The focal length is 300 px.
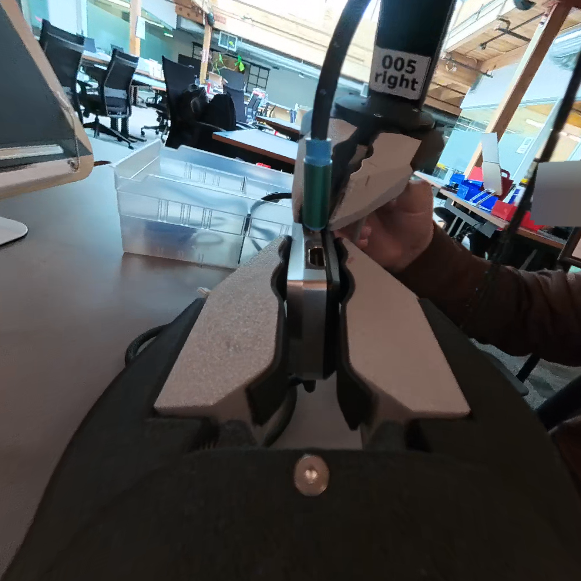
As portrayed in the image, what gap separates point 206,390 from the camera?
0.071 meters

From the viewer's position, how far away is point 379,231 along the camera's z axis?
240 millimetres

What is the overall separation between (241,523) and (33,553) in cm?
3.1

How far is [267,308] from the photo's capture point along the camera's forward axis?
92 millimetres

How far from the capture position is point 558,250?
1778mm

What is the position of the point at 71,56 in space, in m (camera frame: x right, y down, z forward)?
(-1.564, -1.708, 2.160)

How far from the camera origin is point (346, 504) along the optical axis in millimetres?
49

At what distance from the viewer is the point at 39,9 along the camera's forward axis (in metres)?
4.955

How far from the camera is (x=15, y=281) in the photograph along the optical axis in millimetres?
286

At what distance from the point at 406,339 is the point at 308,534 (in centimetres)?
4.9

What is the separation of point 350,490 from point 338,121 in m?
0.198

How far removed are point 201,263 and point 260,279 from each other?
303 mm

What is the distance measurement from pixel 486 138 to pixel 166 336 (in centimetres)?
278.8

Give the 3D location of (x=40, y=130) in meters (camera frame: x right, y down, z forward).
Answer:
(-0.230, -0.150, 0.286)

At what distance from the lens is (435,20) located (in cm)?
15.8

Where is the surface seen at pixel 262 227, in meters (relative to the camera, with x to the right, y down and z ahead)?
(-0.031, -0.079, 0.362)

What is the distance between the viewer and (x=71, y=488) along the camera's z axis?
0.190ft

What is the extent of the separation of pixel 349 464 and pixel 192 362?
44 millimetres
